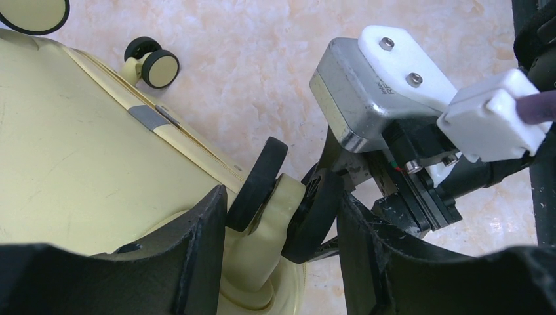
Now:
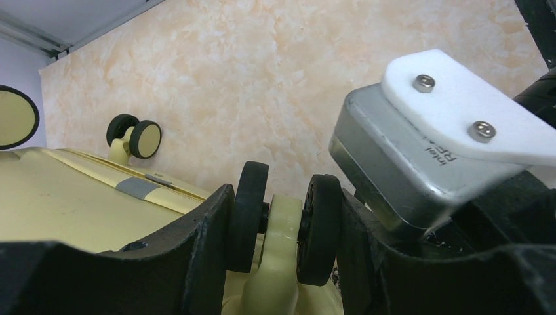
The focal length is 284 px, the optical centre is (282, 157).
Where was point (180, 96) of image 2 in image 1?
[183, 35]
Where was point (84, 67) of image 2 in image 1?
out of view
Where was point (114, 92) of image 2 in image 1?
[117, 13]
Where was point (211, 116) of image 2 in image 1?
[209, 63]
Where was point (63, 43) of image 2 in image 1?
out of view
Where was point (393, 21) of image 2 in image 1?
[403, 18]
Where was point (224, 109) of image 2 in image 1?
[224, 59]
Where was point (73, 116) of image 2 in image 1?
[69, 26]
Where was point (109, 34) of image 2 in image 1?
out of view
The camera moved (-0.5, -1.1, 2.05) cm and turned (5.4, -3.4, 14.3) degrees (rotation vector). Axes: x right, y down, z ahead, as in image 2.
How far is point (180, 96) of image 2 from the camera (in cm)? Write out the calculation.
In image 1: (183, 35)
Lens distortion: small
Without the rotation = (183, 35) rotated by (-5.4, 3.4, -14.3) degrees = (182, 92)
Shift in y = 92 - 96 = -4 px, too small to triangulate
Depth: about 41.7 cm
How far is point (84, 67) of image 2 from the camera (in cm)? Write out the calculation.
In image 1: out of view, so can't triangulate
Depth: about 48.6 cm
